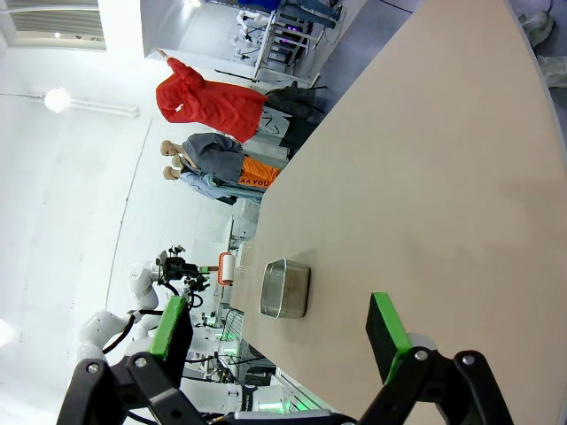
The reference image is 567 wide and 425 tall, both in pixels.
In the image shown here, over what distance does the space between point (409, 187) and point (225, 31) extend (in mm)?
4503

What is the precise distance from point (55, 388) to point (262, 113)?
471.3 cm

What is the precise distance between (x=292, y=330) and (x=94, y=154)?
468.5 cm

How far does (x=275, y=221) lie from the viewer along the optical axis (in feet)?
3.37

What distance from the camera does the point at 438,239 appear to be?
0.997 ft

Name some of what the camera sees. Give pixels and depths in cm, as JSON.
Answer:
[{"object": "table", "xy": [425, 177], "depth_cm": 34.5}]

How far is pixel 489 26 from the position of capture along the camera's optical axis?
251 millimetres

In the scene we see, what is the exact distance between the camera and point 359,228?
1.580 feet

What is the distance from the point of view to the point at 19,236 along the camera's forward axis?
3.52 m

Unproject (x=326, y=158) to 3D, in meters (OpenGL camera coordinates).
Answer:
(0.091, 0.127, -0.682)

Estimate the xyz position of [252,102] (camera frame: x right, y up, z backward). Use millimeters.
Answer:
(-261, 930, -2460)

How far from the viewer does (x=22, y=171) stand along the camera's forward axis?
3.65 metres

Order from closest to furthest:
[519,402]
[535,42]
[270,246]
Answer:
[519,402], [535,42], [270,246]

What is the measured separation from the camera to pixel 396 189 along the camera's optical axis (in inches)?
15.84

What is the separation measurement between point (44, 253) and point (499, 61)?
504.0 cm

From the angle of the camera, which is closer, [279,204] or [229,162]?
[279,204]

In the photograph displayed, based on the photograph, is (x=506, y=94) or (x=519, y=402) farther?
(x=506, y=94)

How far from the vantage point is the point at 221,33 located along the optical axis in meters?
3.91
